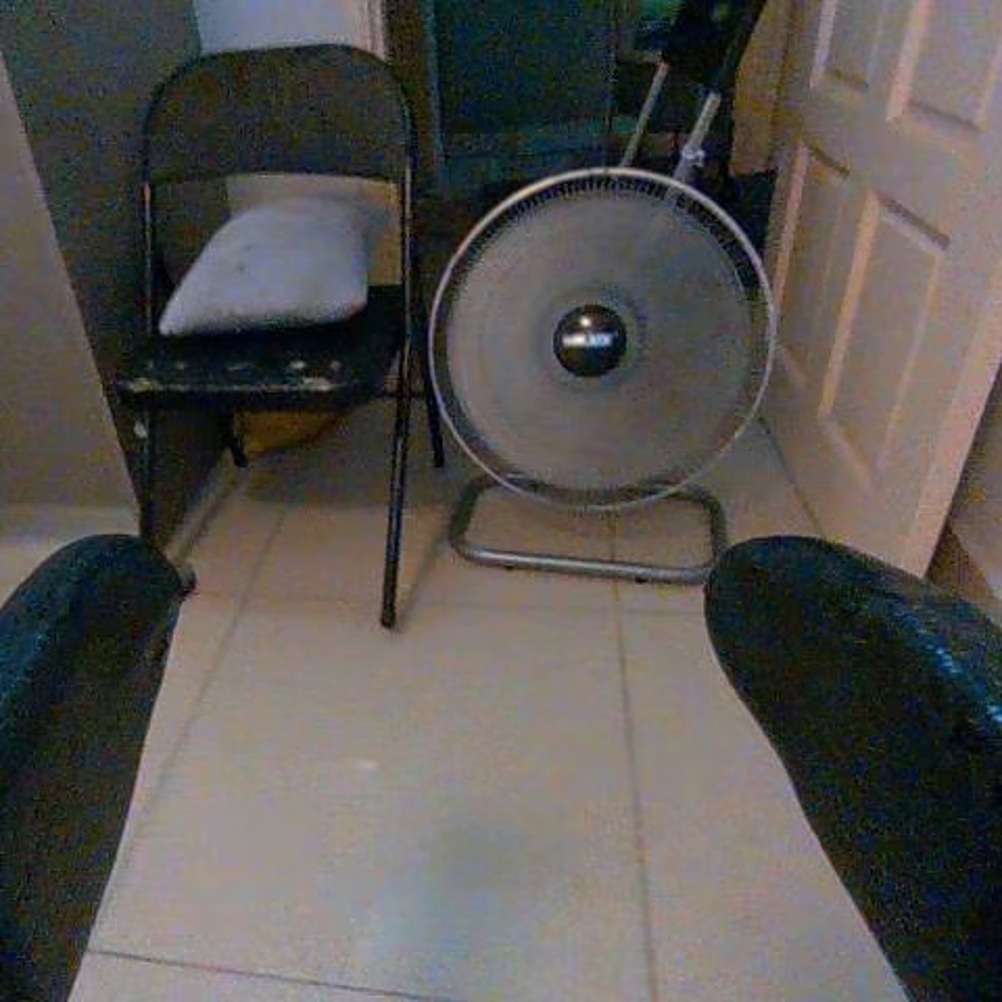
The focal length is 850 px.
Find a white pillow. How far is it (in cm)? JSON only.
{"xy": [289, 261], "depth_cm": 103.6}
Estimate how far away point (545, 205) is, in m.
1.07
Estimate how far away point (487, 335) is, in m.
1.10
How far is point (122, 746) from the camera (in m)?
0.08
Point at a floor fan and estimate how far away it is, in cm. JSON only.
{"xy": [604, 312], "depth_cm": 105.2}
